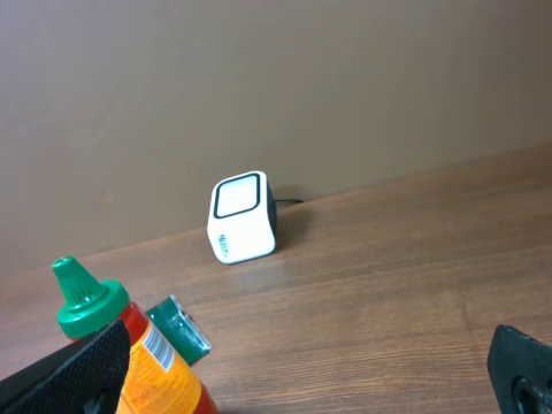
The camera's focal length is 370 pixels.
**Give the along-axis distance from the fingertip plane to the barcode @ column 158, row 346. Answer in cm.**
11.6 cm.

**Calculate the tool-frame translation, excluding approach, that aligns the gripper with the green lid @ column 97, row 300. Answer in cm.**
12.6 cm left, then 7.1 cm down.

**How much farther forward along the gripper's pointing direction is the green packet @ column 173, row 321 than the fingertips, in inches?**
10.5 in.

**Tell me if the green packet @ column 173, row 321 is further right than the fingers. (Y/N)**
N.

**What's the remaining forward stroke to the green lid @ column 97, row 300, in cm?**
10.3 cm.

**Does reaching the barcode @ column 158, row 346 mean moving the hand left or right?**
Left.

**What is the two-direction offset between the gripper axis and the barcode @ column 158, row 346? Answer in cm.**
10.3 cm left, then 11.9 cm down.

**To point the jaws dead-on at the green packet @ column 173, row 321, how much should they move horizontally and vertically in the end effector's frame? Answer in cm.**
16.1 cm left, then 23.3 cm down.

